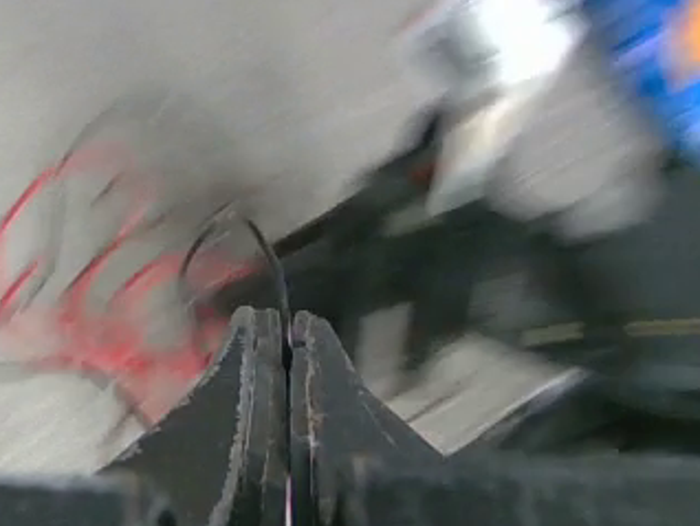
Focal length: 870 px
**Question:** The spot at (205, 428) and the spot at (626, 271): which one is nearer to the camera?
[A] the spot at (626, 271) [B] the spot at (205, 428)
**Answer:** [B] the spot at (205, 428)

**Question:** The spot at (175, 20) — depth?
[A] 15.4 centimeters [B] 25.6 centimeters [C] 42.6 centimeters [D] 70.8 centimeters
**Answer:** [C] 42.6 centimeters

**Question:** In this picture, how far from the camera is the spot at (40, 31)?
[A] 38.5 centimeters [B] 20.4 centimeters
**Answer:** [A] 38.5 centimeters

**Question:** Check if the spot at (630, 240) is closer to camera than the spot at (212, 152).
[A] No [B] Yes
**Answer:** [B] Yes

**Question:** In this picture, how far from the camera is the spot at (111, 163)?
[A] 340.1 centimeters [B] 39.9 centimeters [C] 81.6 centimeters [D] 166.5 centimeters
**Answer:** [B] 39.9 centimeters

